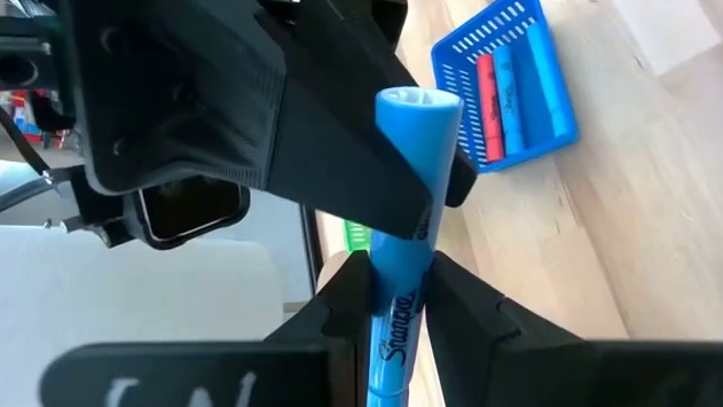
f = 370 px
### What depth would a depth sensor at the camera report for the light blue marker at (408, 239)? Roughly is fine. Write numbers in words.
eight centimetres

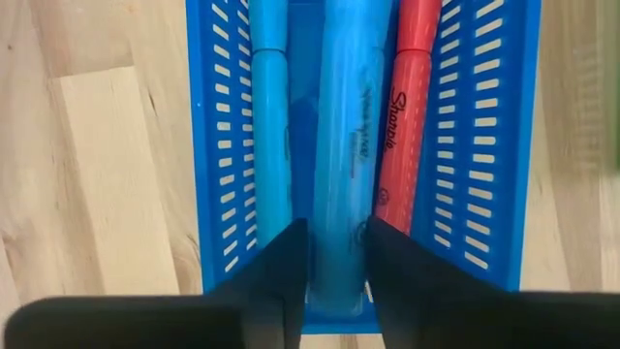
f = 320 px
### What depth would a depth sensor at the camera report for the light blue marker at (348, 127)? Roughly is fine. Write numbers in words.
nine centimetres

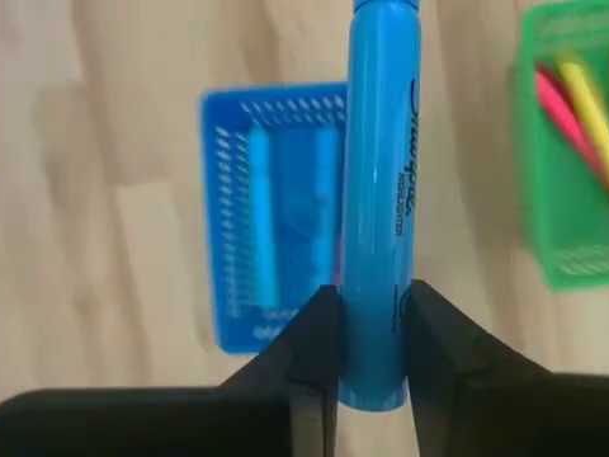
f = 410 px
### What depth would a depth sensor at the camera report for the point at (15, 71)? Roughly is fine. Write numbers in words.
thirty-one centimetres

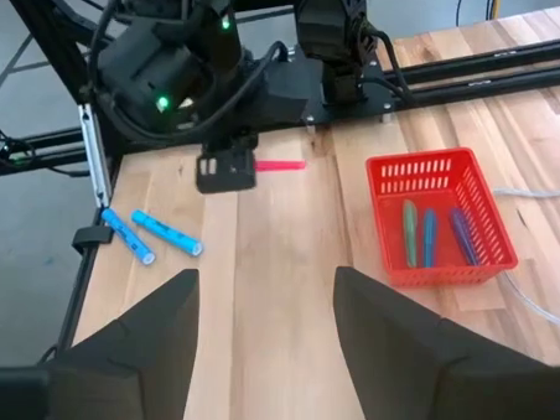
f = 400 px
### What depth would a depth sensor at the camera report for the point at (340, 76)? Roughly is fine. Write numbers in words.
fifty-six centimetres

